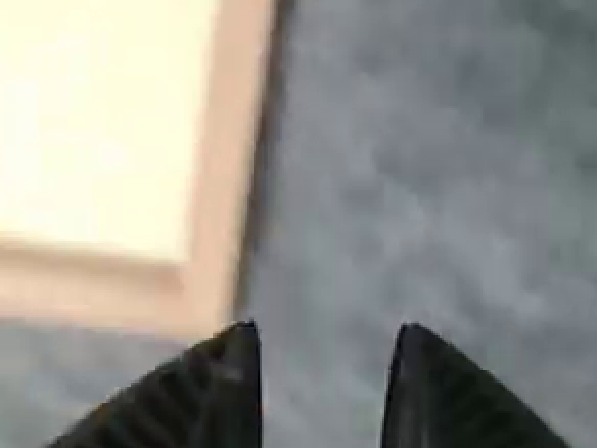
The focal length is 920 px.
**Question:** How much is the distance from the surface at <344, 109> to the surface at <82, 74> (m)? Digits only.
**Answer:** 0.048

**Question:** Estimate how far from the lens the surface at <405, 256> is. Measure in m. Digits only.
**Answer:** 0.175

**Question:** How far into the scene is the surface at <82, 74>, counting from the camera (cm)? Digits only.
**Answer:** 16.8

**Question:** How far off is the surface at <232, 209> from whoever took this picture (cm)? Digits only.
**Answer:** 16.6

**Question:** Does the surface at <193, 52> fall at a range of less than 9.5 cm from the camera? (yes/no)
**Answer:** No.

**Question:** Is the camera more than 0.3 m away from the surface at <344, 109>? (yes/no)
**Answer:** No.

